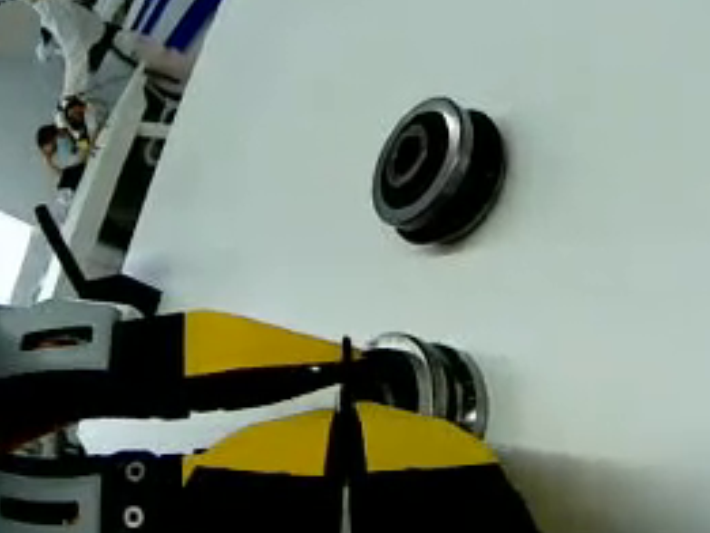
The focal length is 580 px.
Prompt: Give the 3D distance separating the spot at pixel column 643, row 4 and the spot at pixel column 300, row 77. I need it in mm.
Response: 245 mm

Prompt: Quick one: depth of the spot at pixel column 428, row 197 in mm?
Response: 157 mm

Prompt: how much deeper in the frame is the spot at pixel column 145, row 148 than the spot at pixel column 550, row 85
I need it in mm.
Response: 1885 mm

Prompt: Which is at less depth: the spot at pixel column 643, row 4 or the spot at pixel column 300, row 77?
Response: the spot at pixel column 643, row 4

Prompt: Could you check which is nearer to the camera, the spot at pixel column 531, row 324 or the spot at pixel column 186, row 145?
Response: the spot at pixel column 531, row 324

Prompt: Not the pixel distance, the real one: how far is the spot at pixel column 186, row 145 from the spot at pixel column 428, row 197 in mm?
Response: 474 mm

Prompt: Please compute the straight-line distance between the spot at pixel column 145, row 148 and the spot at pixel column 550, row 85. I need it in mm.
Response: 2101 mm

